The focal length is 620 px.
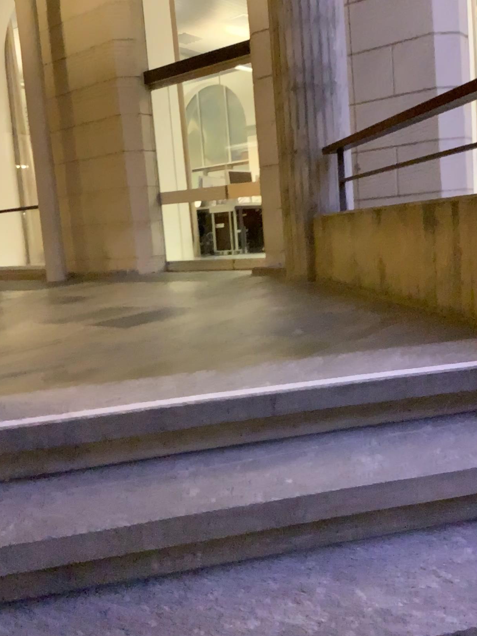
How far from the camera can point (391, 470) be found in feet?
4.94

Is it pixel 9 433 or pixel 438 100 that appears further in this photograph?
pixel 438 100

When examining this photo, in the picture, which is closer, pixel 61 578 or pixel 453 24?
pixel 61 578

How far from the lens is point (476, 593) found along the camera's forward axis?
4.17 feet

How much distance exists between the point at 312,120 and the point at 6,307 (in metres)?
2.43

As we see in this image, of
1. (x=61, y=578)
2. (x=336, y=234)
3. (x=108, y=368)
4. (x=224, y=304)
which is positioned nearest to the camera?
(x=61, y=578)

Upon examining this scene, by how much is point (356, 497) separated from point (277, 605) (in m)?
0.31

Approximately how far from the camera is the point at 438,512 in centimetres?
156

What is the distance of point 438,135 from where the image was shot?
4.68 meters

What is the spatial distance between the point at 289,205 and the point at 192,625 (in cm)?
364

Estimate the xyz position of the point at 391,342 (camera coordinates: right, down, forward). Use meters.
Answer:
(0.55, 0.09, 2.22)

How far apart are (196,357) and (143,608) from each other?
1.02 metres

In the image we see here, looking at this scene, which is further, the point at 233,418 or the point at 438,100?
the point at 438,100

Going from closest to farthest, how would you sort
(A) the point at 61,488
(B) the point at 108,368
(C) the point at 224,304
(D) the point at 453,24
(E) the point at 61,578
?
1. (E) the point at 61,578
2. (A) the point at 61,488
3. (B) the point at 108,368
4. (C) the point at 224,304
5. (D) the point at 453,24

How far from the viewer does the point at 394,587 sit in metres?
1.31

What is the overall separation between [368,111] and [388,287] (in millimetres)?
2270

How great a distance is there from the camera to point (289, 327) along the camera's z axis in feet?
8.78

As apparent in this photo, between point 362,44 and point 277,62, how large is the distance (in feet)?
2.75

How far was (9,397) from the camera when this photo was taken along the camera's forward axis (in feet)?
5.93

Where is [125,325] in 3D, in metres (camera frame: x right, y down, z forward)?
(-0.55, 0.03, 3.08)

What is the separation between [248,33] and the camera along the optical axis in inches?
178

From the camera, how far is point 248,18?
4504 mm

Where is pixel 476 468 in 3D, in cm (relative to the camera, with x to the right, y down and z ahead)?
(58, 37, 152)
